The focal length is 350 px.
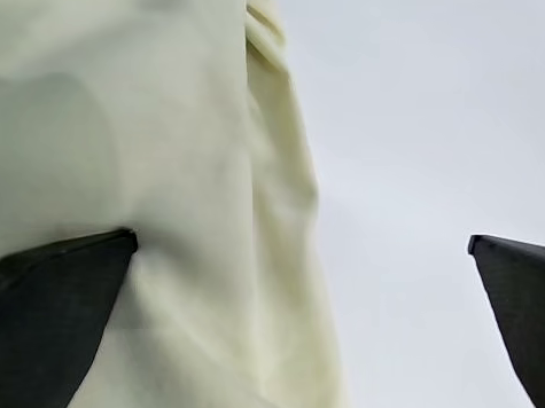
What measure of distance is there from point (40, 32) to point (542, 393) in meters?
0.133

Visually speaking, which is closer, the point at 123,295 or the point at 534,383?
the point at 534,383

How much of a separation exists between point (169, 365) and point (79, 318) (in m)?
0.024

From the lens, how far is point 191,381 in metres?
0.087

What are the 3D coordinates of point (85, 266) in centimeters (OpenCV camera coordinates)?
(-3.9, 1.3, 7.7)

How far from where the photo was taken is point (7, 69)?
8.1 centimetres

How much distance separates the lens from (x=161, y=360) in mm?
87

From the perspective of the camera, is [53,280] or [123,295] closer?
[53,280]

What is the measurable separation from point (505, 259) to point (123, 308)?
0.307 ft

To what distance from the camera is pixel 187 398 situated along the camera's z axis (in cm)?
8.7

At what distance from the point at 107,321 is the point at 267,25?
12.0cm

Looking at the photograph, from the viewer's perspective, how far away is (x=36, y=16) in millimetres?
85

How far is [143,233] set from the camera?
9.3 cm

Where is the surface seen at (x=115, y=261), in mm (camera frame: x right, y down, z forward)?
(-37, 14, 87)

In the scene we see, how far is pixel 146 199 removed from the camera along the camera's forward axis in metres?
0.093

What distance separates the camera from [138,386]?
0.085 metres

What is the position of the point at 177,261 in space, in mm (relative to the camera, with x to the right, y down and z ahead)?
(-25, 15, 95)

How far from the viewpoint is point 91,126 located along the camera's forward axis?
0.282 feet

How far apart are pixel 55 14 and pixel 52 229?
0.050 m

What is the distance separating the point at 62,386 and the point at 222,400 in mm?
36
